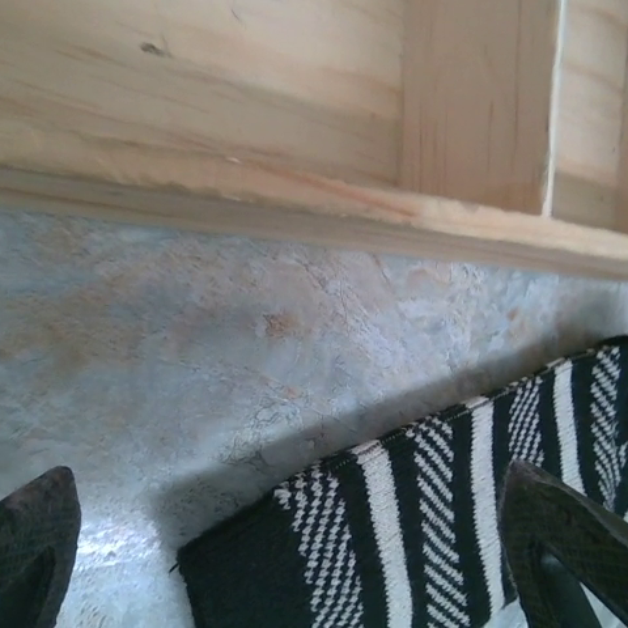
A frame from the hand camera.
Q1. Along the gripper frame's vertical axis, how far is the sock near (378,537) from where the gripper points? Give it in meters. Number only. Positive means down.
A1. 0.046

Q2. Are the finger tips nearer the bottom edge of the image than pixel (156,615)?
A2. no

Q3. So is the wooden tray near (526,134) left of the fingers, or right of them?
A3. right

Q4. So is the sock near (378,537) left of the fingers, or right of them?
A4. right

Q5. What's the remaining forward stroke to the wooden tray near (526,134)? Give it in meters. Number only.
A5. 0.046

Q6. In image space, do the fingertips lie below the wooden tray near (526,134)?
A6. yes

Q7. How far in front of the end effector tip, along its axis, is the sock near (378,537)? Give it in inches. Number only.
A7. 1.1

